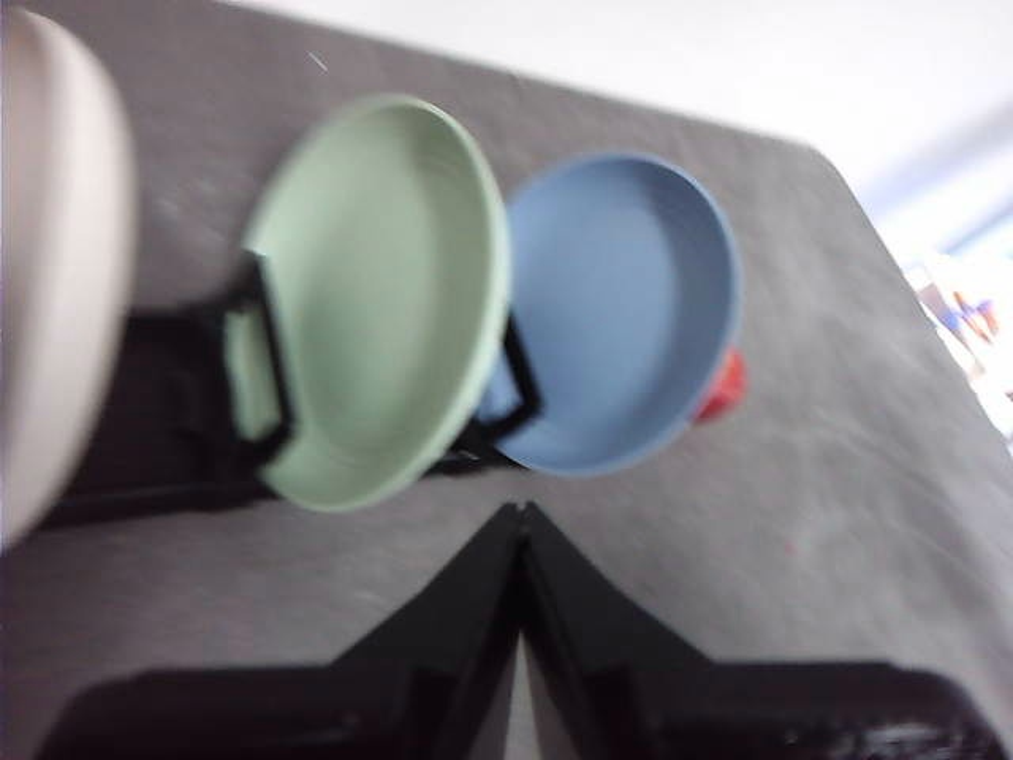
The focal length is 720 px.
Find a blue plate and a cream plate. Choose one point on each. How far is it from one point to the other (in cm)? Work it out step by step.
Blue plate: pixel (618, 309), depth: about 45.1 cm
Cream plate: pixel (48, 269), depth: about 19.4 cm
Difference across the image: about 19.0 cm
Depth difference = 45.1 - 19.4 = 25.7 cm
Straight-line distance = sqrt(difference across the image^2 + depth difference^2) = sqrt(19.0^2 + 25.7^2) = 32.0 cm
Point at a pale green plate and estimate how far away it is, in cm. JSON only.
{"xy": [382, 292], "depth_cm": 36.1}
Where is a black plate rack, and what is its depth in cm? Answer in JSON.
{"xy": [176, 398], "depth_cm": 38.3}
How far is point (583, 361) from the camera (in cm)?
45.9
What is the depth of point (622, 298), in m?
0.450
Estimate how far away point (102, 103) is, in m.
0.228
